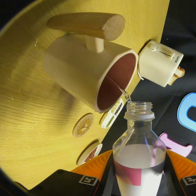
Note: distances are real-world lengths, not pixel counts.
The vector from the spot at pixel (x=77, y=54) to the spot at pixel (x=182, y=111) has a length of 0.740 m.
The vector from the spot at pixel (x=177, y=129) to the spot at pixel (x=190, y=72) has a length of 0.489 m.
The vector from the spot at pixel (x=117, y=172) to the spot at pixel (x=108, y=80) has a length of 0.140 m.
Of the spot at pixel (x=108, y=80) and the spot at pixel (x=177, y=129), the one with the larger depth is the spot at pixel (x=177, y=129).
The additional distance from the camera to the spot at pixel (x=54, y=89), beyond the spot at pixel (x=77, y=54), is 0.088 m.
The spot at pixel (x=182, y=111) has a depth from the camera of 0.574 m.
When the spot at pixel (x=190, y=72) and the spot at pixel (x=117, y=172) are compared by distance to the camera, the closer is the spot at pixel (x=117, y=172).
